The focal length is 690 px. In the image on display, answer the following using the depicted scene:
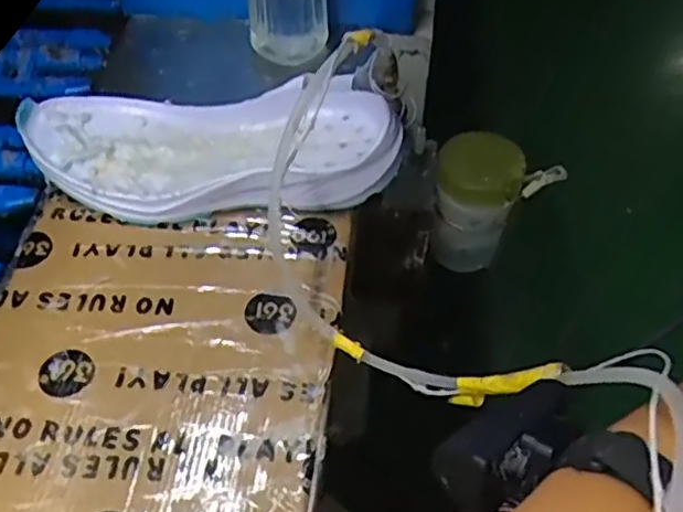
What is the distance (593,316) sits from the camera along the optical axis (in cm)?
181.0

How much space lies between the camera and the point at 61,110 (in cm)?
52.9

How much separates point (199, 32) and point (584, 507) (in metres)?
0.546

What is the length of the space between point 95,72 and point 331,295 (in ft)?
1.188

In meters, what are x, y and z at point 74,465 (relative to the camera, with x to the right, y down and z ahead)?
(-0.155, 0.122, 0.404)

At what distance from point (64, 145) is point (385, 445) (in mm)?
784

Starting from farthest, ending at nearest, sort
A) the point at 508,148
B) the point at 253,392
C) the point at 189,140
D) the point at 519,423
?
the point at 508,148 > the point at 189,140 > the point at 253,392 > the point at 519,423

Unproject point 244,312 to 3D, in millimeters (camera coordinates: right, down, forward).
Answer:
(-65, 38, 465)

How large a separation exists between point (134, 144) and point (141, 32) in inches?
6.91

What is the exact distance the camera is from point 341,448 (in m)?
1.141

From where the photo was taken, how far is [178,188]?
502 mm

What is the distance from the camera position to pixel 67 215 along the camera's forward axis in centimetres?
51.5

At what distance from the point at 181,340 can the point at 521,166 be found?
13.08 inches

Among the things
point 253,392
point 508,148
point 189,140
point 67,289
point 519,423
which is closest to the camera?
point 519,423

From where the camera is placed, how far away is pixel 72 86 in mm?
659

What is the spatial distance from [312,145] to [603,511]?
0.347 m

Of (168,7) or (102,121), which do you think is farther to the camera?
(168,7)

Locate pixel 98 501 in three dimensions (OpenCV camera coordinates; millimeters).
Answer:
(-137, 139, 393)

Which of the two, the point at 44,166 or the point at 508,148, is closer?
the point at 44,166

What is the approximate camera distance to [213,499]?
39.1cm

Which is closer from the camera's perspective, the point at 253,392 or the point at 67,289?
the point at 253,392

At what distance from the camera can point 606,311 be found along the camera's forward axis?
1796 millimetres

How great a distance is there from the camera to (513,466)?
29.2cm
